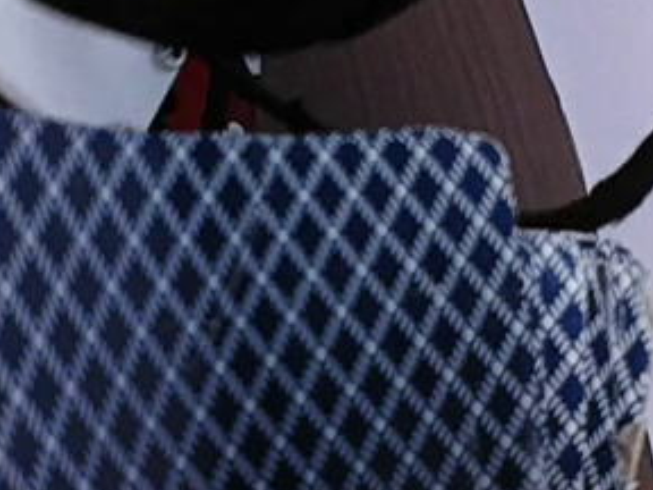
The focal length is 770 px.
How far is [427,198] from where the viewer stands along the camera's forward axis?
0.063 m

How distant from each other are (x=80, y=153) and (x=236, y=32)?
0.039m

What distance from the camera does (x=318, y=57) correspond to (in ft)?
1.205

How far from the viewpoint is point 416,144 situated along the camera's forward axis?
6.4cm

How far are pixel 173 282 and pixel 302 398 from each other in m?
0.013

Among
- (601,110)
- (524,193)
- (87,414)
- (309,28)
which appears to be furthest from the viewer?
(601,110)

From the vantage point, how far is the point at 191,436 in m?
0.054

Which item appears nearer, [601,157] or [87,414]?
[87,414]

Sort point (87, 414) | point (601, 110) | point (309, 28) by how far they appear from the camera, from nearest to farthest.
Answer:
1. point (87, 414)
2. point (309, 28)
3. point (601, 110)

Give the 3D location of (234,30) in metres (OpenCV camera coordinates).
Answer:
(-0.010, -0.024, 0.084)

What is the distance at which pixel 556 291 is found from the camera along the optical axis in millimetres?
66

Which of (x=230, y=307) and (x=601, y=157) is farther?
(x=601, y=157)

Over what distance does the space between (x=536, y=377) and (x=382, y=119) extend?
1.081 ft

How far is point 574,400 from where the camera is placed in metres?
0.065

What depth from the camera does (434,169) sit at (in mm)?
64

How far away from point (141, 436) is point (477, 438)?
28 millimetres

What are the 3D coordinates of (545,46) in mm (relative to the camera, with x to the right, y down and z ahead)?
(154, -141, 519)

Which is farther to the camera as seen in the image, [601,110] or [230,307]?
[601,110]

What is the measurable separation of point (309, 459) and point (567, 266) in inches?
1.13

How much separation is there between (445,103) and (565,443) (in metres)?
0.375

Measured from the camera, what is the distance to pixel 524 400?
0.211ft

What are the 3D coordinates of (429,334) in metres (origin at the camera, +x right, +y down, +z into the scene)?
(0.008, 0.007, 0.062)

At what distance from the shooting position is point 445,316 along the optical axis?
63mm
